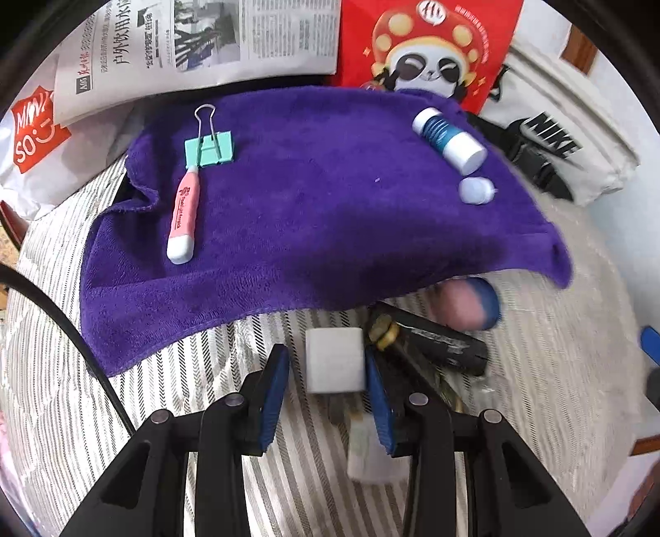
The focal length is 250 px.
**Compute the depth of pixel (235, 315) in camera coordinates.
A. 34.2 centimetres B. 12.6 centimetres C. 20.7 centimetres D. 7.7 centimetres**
B. 12.6 centimetres

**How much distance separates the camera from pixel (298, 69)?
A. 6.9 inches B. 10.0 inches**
A. 6.9 inches

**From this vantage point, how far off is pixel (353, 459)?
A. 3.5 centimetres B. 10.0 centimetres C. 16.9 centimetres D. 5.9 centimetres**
B. 10.0 centimetres

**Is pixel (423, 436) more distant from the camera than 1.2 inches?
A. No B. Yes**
B. Yes

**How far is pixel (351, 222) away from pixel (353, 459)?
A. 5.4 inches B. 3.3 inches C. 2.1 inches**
A. 5.4 inches

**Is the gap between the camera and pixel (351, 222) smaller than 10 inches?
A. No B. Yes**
B. Yes

